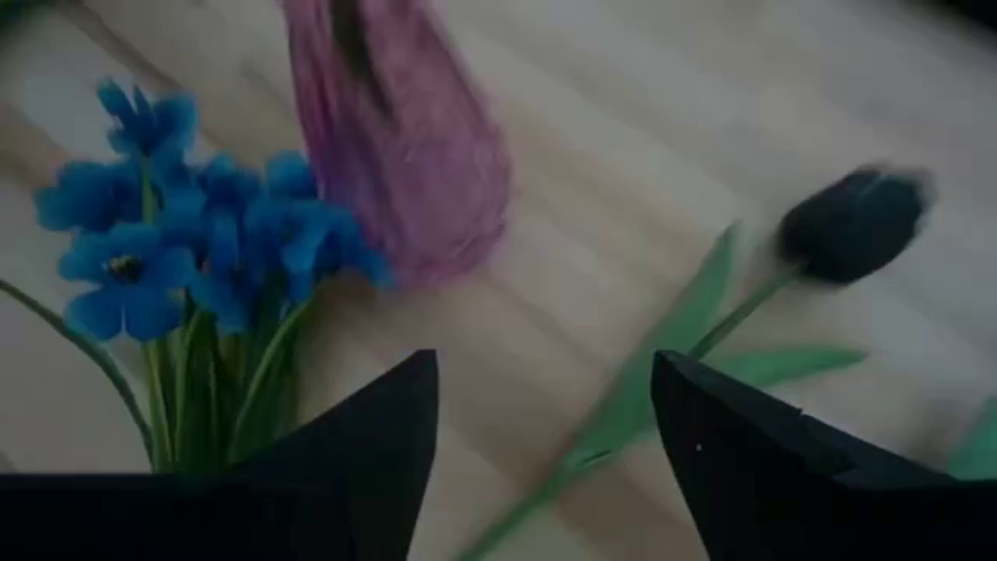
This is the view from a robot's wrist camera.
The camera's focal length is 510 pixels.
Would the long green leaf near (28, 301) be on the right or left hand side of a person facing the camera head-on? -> right
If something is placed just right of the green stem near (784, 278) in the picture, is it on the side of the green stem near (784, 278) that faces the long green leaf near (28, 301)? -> no
